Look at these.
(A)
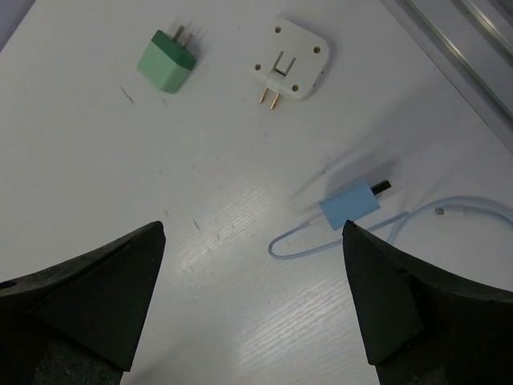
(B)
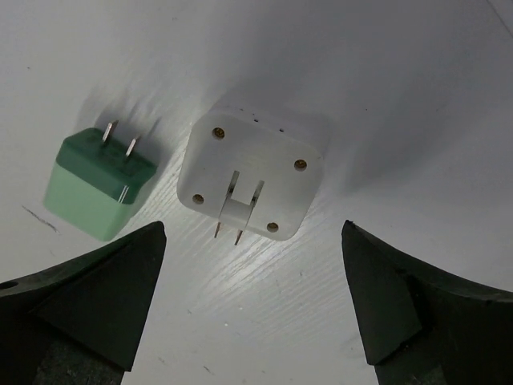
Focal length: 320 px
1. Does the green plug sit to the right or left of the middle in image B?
Left
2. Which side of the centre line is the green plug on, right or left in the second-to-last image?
Left
